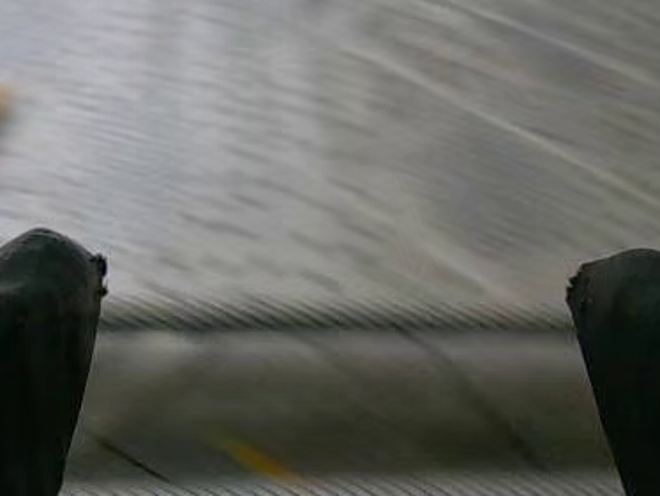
Looking at this photo, what's the depth of the surface at (62, 445)? Round it. 0.09 metres
Who's closer to the camera, the surface at (36, 177) or the surface at (29, 64)? the surface at (36, 177)
How far is the surface at (653, 92) from me, looking through this camera? Round it. 0.38 metres
Estimate depth: the surface at (352, 0). Round it. 0.42 metres
The surface at (193, 2) is how far from the camera? Round it. 0.39 metres
How far does the camera sit from the surface at (36, 216)? Round it. 0.26 metres
Work out how far the surface at (62, 445) is from the surface at (36, 177). Round it. 0.21 metres
